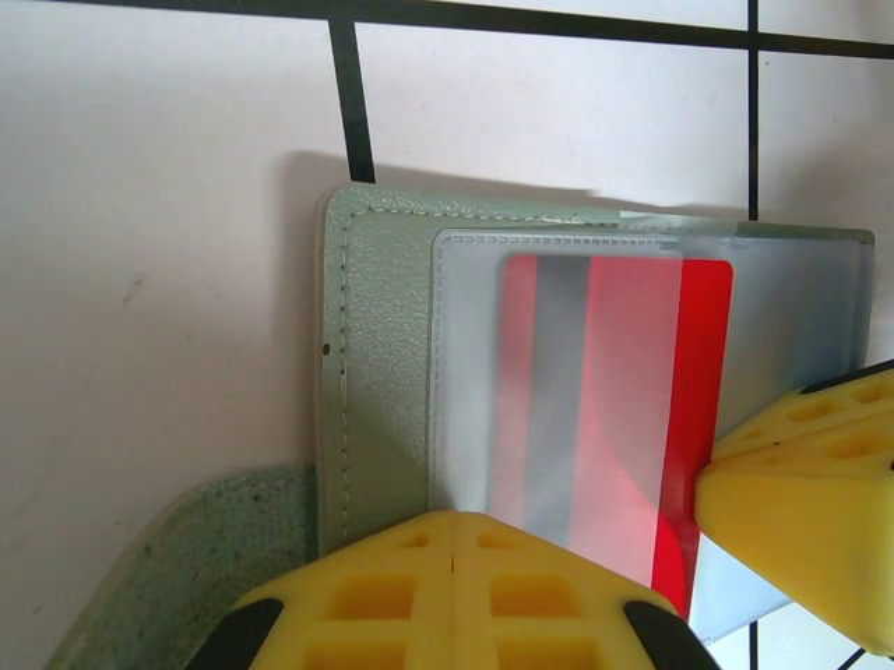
Sighting down the gripper, is the red plastic credit card at (613, 391) within 20mm of that line?
Options: Yes | No
Answer:
No
Lateral shift needed to align the end effector with the flat grey-green folding card holder at (379, 362)?
Answer:
11mm to the left
As viewed from the wrist camera, by how much is the flat grey-green folding card holder at (379, 362) above or below the gripper's line?
Options: 33mm up | 33mm down
Answer:
33mm up
Robot, how far forward along the gripper's axis is the red plastic credit card at (613, 391) from your fingertips?
Options: 37mm | 21mm
Answer:
21mm
